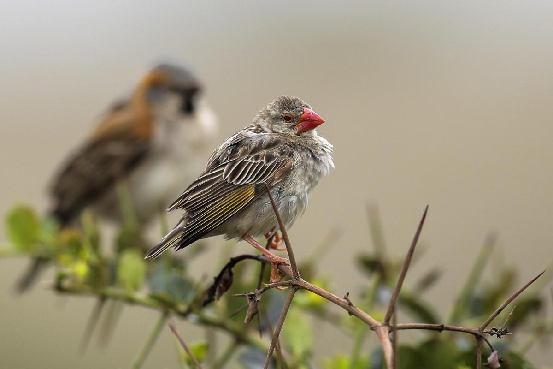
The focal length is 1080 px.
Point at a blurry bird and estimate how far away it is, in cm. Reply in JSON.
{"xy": [138, 151], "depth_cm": 53.4}
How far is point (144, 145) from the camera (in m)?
0.534
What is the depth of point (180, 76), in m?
0.550
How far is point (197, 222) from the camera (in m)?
0.237
